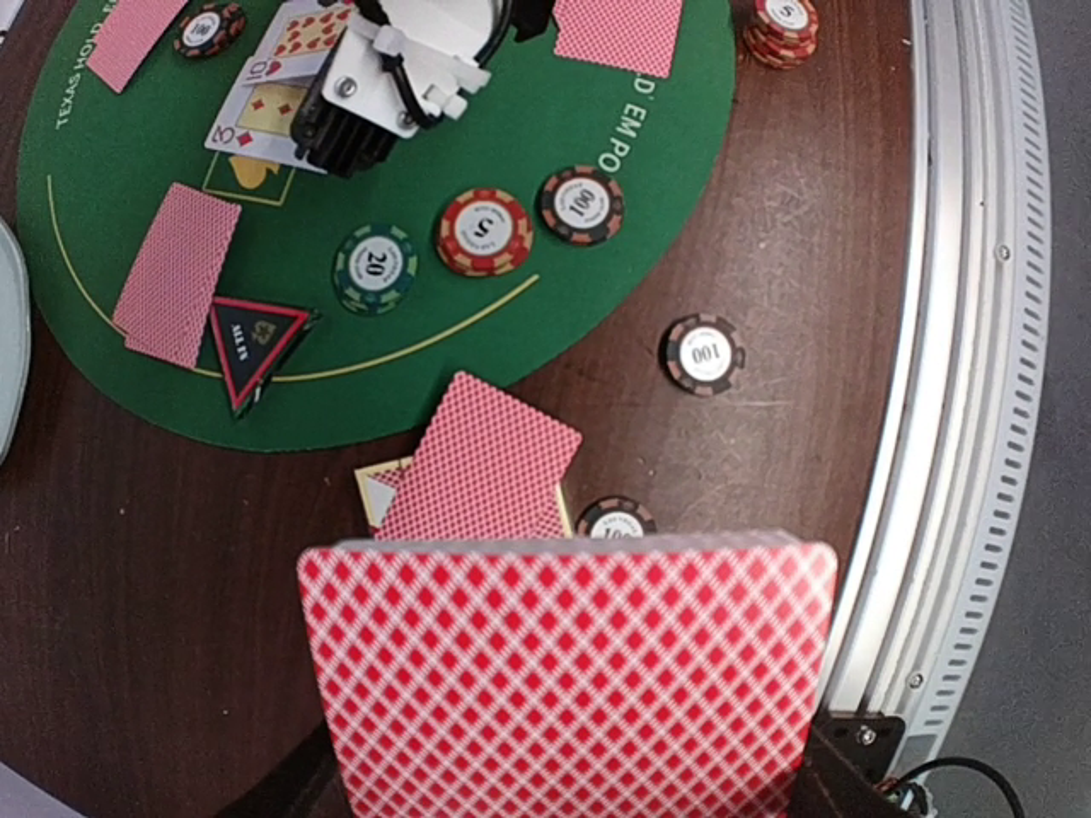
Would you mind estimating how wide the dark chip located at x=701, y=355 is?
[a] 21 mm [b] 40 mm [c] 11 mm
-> b
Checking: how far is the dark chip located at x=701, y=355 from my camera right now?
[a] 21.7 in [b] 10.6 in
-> b
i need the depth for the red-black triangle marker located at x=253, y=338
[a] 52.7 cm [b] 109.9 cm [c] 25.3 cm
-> c
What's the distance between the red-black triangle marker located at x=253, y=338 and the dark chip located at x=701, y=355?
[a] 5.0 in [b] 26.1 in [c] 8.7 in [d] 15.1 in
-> c
